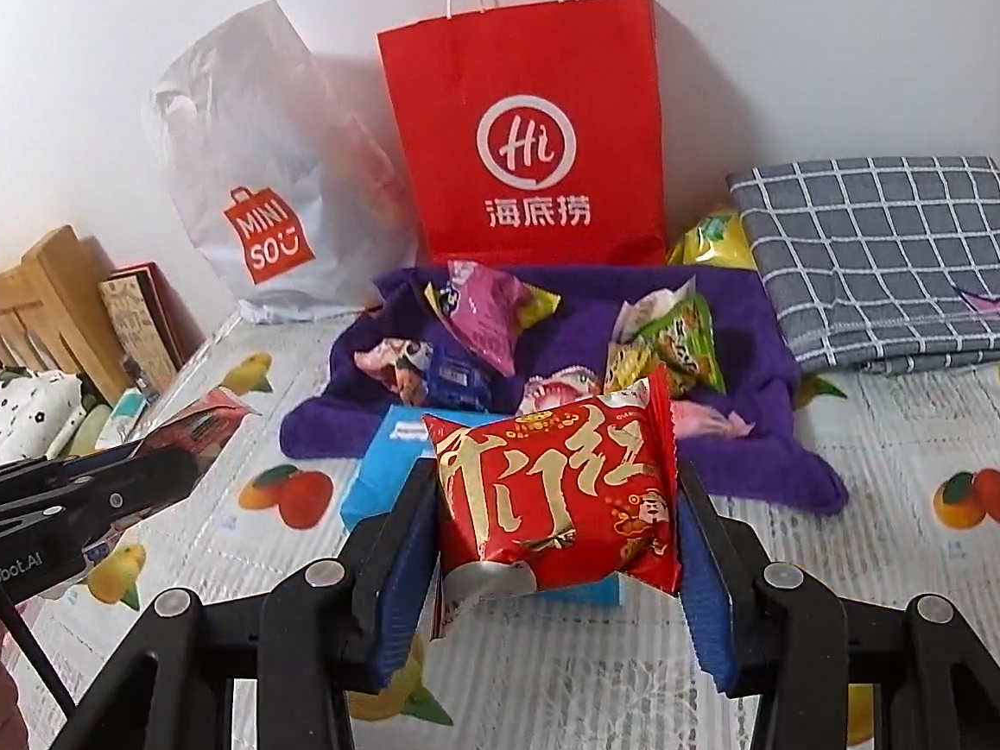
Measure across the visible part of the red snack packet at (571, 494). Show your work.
Real span ≈ 4.9 cm
Opposite edges: (443, 512), (676, 480)
Span in the image = √((676 − 443)² + (512 − 480)²) = 235 px
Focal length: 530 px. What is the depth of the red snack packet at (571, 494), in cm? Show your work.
Distance from the camera = focal length × real span ÷ span in the image = 530 × 4.9 ÷ 235 = 11.1 cm
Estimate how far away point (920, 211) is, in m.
0.437
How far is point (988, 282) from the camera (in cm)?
39.1
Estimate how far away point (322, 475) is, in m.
0.356
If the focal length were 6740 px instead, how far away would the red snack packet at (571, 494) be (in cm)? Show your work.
Distance from the camera = focal length × real span ÷ span in the image = 6740 × 4.9 ÷ 235 = 140.5 cm
